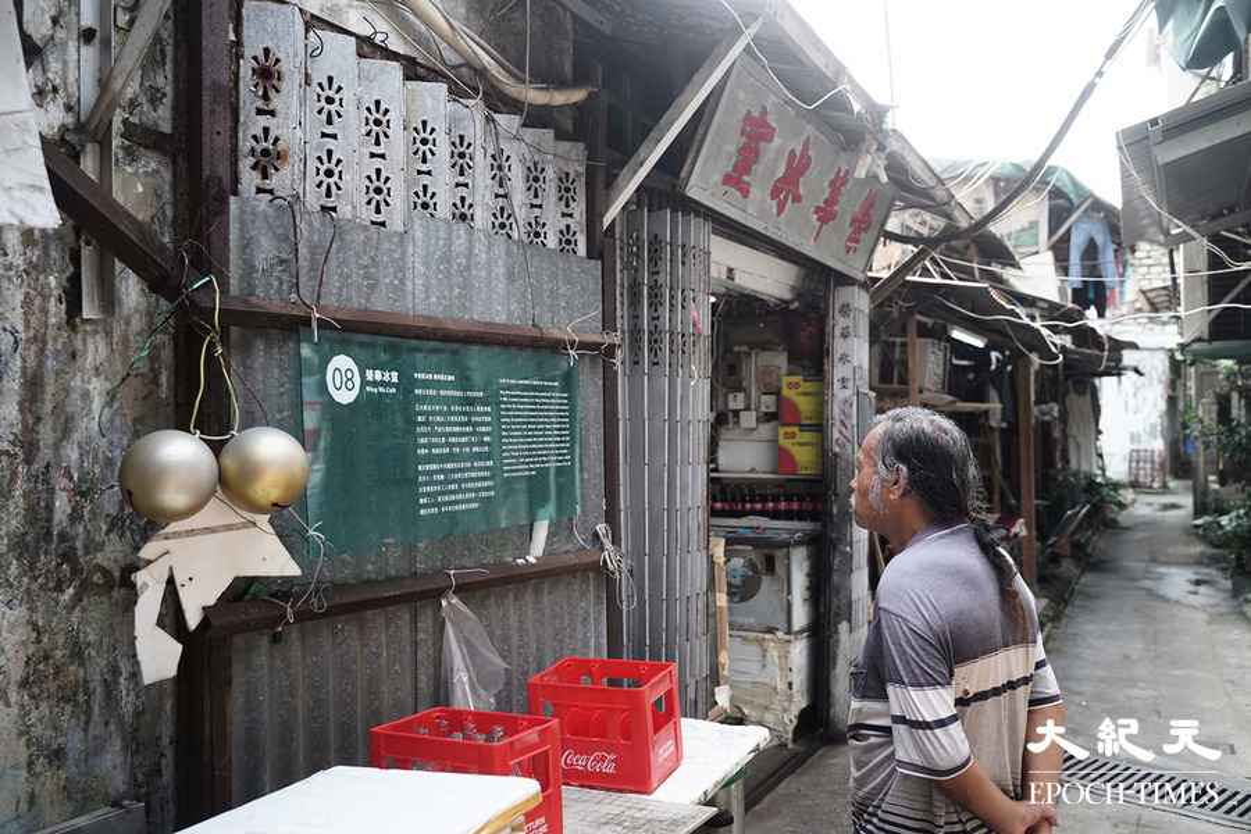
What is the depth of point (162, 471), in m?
2.209
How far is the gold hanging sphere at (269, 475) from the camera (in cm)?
243.4
